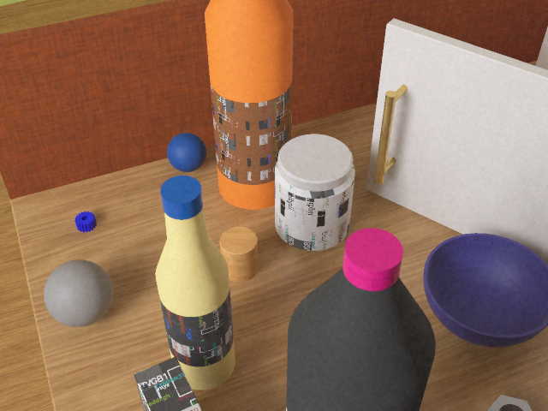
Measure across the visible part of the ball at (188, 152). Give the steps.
Actual span ≈ 4.7 cm
Opposite edges: (167, 152), (205, 152)
Span in the image = 205 - 167 = 38 px
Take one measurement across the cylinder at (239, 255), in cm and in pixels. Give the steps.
Actual span ≈ 5.9 cm
Opposite edges: (238, 227), (240, 281)
Span in the image = √((240 - 238)² + (281 - 227)²) = 54 px
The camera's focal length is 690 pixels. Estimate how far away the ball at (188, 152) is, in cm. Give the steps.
Distance from the camera = focal length × actual span / span in the image = 690 × 4.7 / 38 = 85.3 cm
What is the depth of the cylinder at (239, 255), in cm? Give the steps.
Distance from the camera = focal length × actual span / span in the image = 690 × 5.9 / 54 = 75.4 cm
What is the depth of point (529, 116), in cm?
64.5
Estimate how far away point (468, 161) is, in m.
0.72
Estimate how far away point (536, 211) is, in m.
0.70
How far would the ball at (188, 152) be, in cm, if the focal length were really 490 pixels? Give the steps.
Distance from the camera = focal length × actual span / span in the image = 490 × 4.7 / 38 = 60.6 cm
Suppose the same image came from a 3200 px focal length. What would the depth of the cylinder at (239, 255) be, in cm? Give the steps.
Distance from the camera = focal length × actual span / span in the image = 3200 × 5.9 / 54 = 349.6 cm
